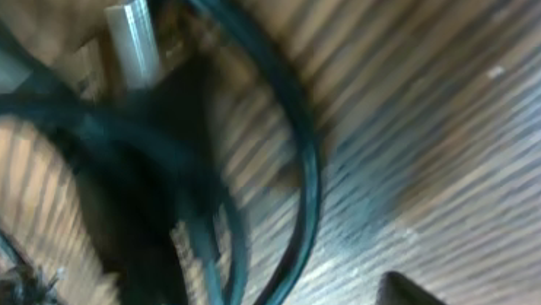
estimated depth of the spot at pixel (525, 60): 7.1 cm
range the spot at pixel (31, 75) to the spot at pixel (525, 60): 8.5 cm
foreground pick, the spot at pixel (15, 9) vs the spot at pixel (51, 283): the spot at pixel (15, 9)
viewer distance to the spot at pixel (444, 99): 7.9 cm
